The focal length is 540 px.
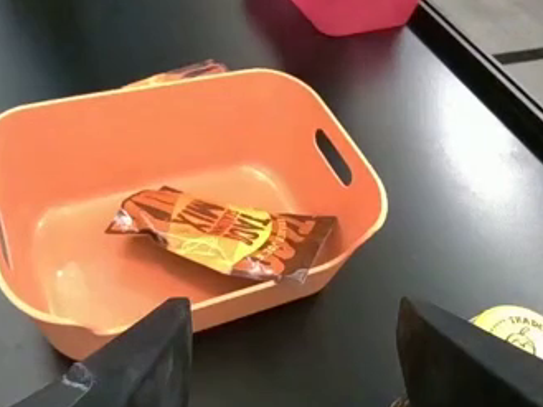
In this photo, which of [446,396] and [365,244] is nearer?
[446,396]

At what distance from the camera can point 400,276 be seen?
0.37 metres

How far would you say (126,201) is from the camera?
1.086ft

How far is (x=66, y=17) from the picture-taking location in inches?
19.85

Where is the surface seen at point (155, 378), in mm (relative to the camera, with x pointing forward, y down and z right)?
(74, 25, -16)

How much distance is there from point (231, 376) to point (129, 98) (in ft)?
0.58

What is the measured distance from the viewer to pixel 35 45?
0.47m

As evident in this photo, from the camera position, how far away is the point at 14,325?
29.8 centimetres

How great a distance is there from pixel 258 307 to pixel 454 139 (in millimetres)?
261

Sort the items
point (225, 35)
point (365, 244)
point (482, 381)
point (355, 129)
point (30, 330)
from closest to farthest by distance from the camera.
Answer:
1. point (482, 381)
2. point (30, 330)
3. point (365, 244)
4. point (355, 129)
5. point (225, 35)

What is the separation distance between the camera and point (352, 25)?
0.55 meters

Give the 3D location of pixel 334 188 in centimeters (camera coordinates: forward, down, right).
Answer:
(34.3, -0.9, 4.0)

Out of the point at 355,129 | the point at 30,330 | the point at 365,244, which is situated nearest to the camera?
the point at 30,330

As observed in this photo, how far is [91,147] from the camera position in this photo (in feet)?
1.10

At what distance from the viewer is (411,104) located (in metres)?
0.50

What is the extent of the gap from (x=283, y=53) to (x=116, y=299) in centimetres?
30.1

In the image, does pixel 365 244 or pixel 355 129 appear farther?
pixel 355 129

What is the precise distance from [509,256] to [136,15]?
0.40 meters

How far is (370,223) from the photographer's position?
0.30 meters

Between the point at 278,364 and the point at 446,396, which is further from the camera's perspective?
the point at 278,364

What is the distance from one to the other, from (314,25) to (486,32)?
203.7 cm

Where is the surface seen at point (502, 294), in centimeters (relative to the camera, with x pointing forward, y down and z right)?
(36.9, 6.3, 15.9)

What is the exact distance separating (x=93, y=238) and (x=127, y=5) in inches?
11.41
